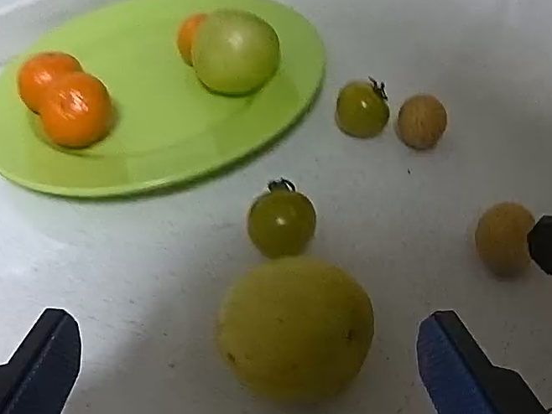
In relation to the green plate at pixel [176, 130], is the big yellow-green fruit at pixel [293, 323] right or left in the image?
Answer:
right
Thinking about the big yellow-green fruit at pixel [293, 323], would the large green fruit at pixel [236, 50] need to go farther away from the camera or closer to the camera to end up in the same spot?
Answer:
closer
To place the green plate at pixel [176, 130] at the big yellow-green fruit at pixel [293, 323], would a person move it down or up in the picture?
Answer:
down
